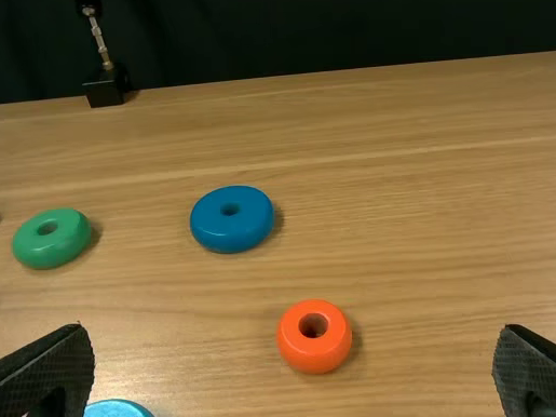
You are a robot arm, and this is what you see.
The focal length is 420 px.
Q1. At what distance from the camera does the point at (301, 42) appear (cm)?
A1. 65.9 centimeters from the camera.

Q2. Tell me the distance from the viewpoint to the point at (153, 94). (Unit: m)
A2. Approximately 0.588 meters.

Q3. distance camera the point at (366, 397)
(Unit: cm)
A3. I'd say 22.8 centimeters.

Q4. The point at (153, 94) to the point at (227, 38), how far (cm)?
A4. Estimated: 16.4 centimeters.

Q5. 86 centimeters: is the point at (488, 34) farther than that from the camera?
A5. no

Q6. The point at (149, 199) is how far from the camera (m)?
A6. It's 0.392 meters away.

